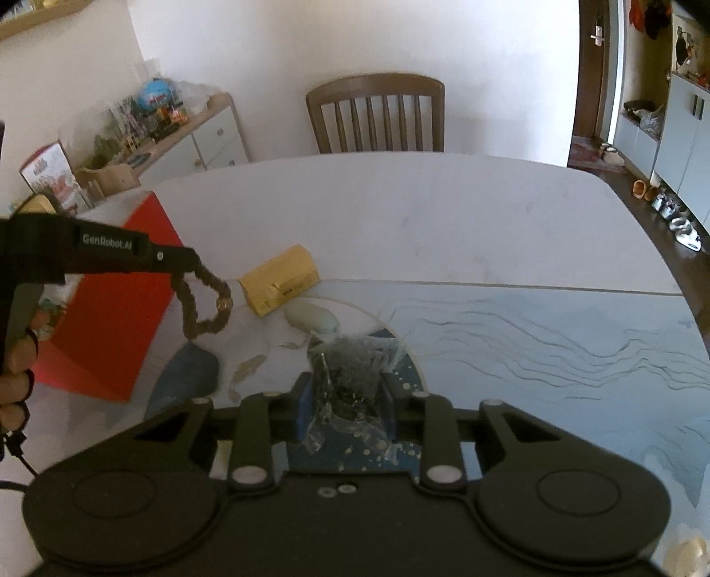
Distance of the spot at (562, 298) from the lens? In mm, please.
238 mm
depth from camera for the spot at (554, 340)
In mm, please.
215 mm
From the camera's point of view, which is nearer: the spot at (201, 237) or the spot at (177, 208)?
The spot at (201, 237)
